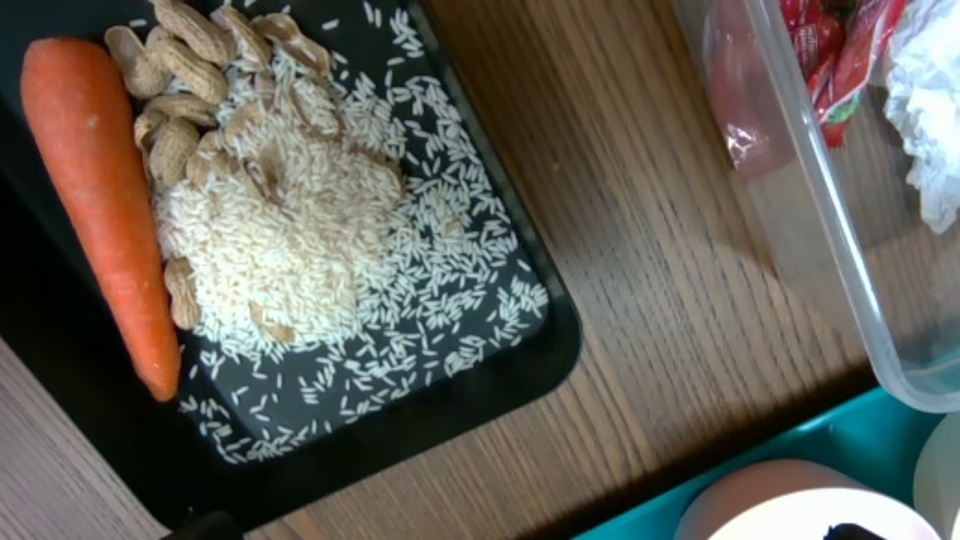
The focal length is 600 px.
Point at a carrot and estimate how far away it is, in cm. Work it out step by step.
Position in the image: (106, 204)
Opposite edges: (51, 38), (179, 378)
Size in pixels = sqrt((179 - 51)**2 + (378 - 38)**2) = 363 px
Real size ~ 12.7 cm
Distance = focal length * real size / size in pixels = 600 * 12.7 / 363 = 21.0 cm
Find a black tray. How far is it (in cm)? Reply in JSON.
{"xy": [516, 352], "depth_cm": 25.9}
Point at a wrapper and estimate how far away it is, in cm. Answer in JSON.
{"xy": [829, 54], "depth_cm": 20.8}
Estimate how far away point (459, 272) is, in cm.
24.8
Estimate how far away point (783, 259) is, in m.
0.255
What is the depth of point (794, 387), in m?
0.275
